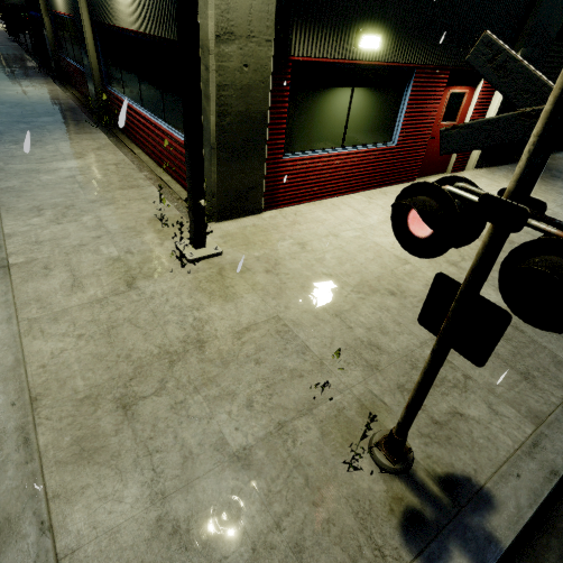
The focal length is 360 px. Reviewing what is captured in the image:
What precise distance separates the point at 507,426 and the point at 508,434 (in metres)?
0.09

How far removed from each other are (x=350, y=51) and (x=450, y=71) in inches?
128

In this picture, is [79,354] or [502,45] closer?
[502,45]

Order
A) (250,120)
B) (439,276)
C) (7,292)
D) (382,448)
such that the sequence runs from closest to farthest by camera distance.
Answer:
(439,276), (382,448), (7,292), (250,120)

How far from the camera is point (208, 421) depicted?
3120 millimetres

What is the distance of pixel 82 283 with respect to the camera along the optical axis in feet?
14.7

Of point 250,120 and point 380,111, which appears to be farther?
point 380,111

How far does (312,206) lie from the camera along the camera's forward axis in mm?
7003

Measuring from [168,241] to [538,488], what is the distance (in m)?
5.10

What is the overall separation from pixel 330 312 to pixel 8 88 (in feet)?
51.4

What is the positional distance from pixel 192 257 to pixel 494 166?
994 centimetres

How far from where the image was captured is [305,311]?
4424mm

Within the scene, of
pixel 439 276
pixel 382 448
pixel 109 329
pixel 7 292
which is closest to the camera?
pixel 439 276

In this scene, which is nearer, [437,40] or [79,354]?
[79,354]

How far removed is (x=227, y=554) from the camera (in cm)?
237

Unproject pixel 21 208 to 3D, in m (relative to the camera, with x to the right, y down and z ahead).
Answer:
(-4.24, -1.21, 5.90)

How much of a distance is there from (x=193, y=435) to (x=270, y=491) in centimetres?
77

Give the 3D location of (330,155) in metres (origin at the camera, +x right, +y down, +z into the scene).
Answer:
(0.97, -2.49, 7.03)

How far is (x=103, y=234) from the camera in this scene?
5.45 m

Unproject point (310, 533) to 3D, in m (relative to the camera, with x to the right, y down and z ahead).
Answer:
(0.20, 1.74, 2.50)

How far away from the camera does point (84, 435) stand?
292cm

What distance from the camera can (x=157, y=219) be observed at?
237 inches

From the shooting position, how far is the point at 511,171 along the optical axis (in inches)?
410
